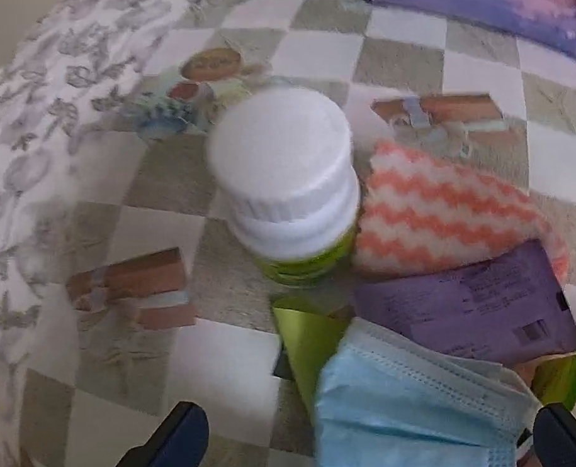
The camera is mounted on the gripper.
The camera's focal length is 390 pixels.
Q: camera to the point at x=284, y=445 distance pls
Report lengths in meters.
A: 0.178
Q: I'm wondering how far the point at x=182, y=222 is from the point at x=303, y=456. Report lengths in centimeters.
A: 15.3
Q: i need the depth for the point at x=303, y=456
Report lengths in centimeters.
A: 17.5
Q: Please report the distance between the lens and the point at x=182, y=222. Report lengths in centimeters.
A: 23.7
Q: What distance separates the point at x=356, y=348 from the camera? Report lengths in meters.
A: 0.148
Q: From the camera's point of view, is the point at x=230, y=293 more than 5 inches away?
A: yes
